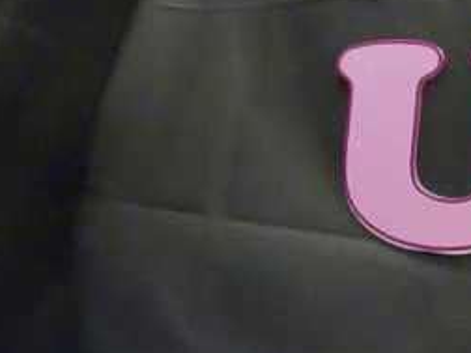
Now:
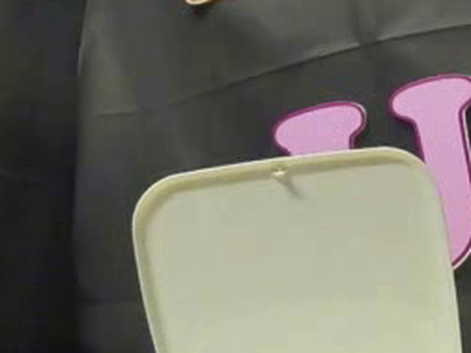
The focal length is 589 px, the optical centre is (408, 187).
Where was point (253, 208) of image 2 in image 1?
moved
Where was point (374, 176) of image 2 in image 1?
moved
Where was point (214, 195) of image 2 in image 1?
moved
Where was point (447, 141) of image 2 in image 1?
out of view
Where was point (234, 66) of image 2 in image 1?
out of view
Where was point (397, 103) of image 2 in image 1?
out of view
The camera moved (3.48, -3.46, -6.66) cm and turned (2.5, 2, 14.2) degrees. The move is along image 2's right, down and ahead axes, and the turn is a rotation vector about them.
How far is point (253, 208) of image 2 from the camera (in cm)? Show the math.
Match in image 1: it moved, so can't triangulate
Estimated depth ≈ 31.9 cm
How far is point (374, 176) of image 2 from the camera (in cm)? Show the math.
Match in image 1: it moved, so can't triangulate
Estimated depth ≈ 33.0 cm
